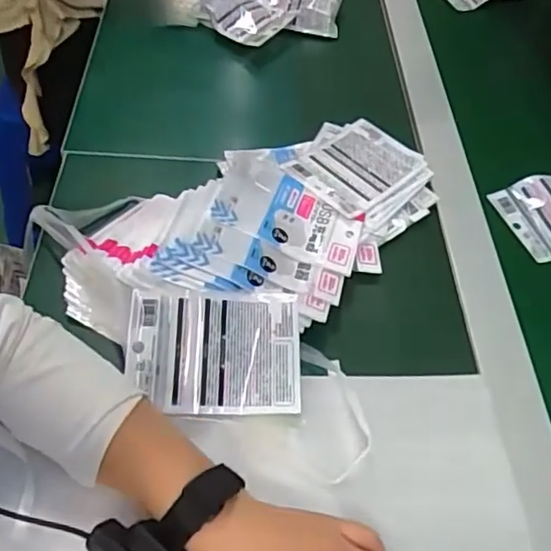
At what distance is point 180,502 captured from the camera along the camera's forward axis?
38.4 centimetres

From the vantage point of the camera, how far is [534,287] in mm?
724

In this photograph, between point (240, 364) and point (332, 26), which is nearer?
point (240, 364)

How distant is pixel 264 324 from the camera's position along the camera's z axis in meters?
0.509

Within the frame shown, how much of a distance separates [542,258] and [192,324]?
0.379m

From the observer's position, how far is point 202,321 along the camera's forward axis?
0.497 metres

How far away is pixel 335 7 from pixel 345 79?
9.8cm

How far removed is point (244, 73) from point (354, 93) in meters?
0.161

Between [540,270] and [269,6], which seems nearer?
[540,270]

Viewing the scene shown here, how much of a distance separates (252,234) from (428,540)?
0.910ft

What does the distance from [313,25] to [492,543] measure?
642 millimetres

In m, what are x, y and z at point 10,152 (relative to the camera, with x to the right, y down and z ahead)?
(-0.492, -0.228, 1.106)

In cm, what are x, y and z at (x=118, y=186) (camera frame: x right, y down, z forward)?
(-17.6, -9.9, 66.8)

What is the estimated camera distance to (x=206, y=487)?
388 millimetres

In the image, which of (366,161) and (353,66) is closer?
(366,161)

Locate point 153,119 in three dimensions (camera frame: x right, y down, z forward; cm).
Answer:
(-19.5, -24.9, 94.8)

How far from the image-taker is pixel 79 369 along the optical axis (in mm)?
431

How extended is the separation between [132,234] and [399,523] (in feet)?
1.024

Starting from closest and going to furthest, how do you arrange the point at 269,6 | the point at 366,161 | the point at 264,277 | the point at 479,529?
the point at 479,529, the point at 264,277, the point at 366,161, the point at 269,6

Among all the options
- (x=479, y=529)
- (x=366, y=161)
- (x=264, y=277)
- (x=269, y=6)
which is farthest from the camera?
(x=269, y=6)

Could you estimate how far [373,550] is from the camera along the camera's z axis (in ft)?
1.334

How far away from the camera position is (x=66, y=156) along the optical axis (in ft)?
2.110

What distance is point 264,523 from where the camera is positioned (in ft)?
1.283
